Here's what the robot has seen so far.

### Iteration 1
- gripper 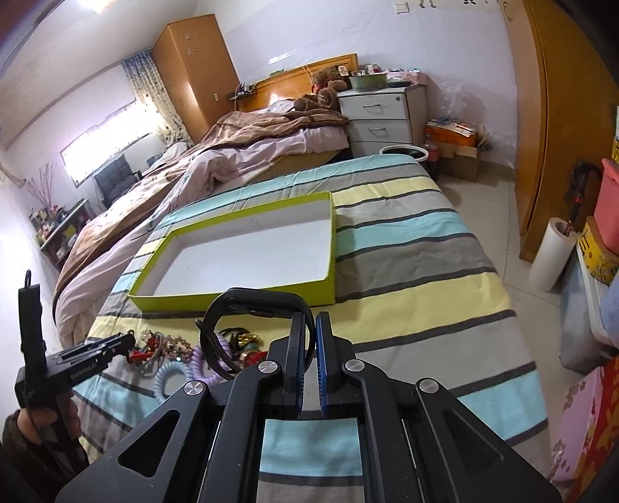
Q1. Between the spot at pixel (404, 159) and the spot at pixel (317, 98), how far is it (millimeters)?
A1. 1088 mm.

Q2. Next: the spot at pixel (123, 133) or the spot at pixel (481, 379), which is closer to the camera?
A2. The spot at pixel (481, 379).

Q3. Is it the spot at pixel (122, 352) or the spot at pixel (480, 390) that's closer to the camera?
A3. The spot at pixel (480, 390).


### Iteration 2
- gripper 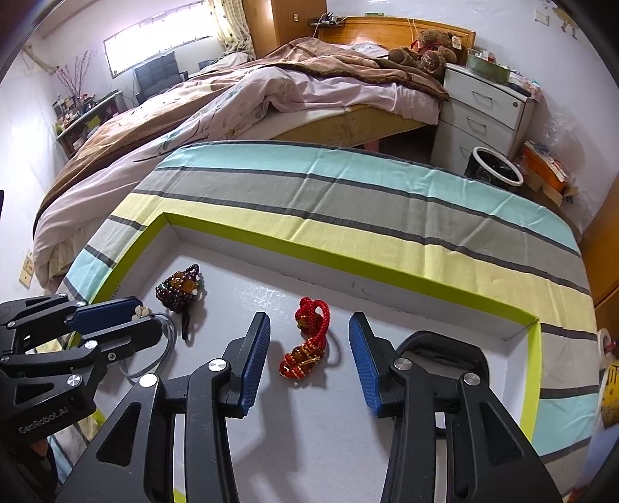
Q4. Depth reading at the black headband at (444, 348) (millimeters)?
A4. 102 mm.

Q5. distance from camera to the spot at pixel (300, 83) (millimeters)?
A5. 599 mm.

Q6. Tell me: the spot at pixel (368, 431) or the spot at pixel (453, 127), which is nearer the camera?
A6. The spot at pixel (368, 431).

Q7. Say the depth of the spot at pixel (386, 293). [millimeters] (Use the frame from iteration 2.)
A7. 126 mm.

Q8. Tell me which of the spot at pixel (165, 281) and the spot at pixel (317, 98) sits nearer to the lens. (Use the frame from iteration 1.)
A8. The spot at pixel (165, 281).


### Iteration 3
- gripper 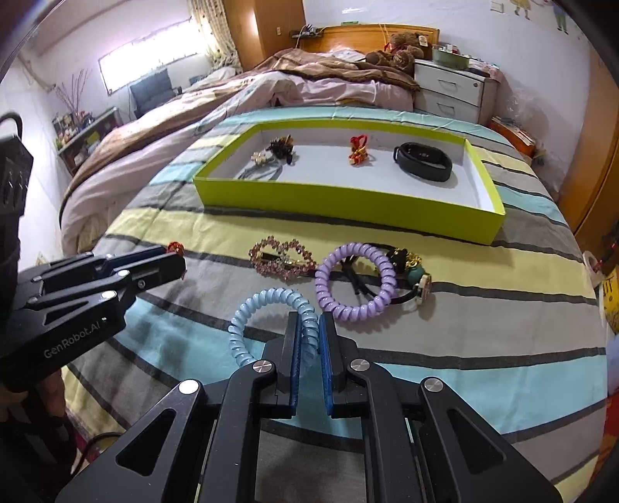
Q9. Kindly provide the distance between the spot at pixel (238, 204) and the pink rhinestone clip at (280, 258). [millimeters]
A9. 82 mm.


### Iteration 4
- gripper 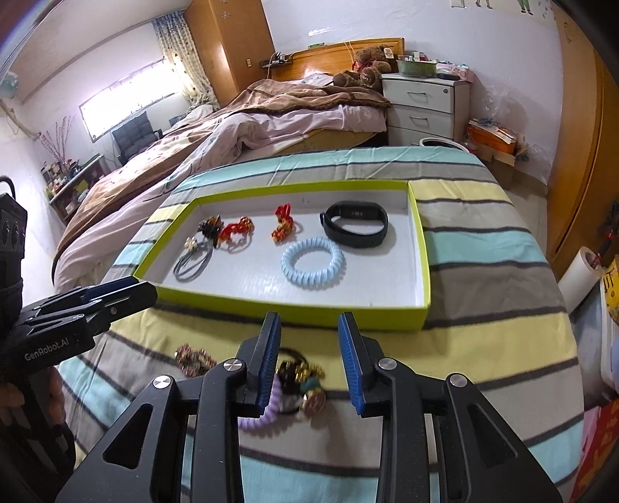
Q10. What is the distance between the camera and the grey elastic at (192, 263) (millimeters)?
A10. 248 mm.

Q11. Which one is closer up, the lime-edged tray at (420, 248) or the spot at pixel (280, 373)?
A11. The spot at pixel (280, 373).

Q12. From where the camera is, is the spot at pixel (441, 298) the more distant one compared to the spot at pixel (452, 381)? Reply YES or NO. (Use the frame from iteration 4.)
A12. YES.

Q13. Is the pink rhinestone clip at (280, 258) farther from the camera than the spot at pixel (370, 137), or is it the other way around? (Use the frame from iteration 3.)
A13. The spot at pixel (370, 137).

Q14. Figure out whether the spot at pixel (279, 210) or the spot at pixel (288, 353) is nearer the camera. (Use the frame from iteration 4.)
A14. The spot at pixel (288, 353).

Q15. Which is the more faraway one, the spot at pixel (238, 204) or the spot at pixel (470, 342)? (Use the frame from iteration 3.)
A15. The spot at pixel (238, 204).

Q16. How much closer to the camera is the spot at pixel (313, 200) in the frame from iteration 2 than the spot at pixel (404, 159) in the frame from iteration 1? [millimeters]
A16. 181 mm.

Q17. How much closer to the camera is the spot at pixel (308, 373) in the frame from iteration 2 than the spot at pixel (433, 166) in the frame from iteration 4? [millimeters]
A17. 175 mm.

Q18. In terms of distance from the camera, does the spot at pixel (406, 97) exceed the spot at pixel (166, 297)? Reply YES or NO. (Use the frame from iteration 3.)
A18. YES.

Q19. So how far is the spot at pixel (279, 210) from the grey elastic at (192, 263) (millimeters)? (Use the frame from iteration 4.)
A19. 115 mm.

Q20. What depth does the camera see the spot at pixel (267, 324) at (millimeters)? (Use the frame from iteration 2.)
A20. 114 mm.

